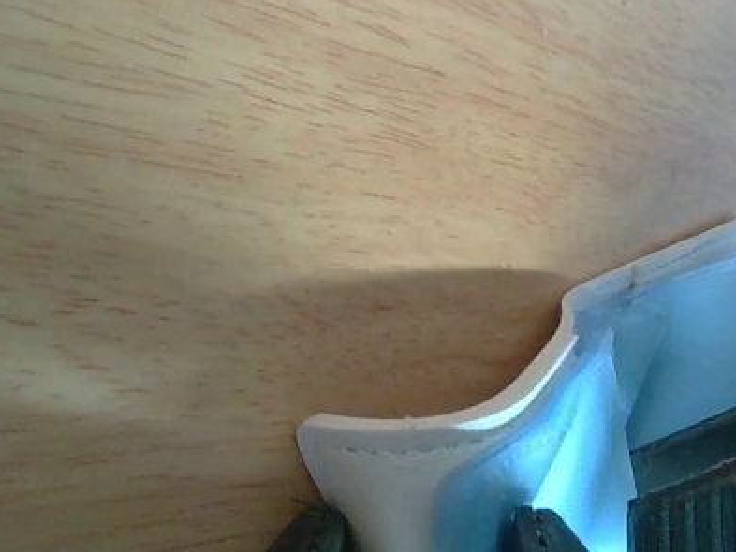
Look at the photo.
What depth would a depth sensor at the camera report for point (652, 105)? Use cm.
14.5cm
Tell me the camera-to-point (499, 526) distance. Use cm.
9.8cm
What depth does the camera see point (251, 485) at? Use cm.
9.0cm
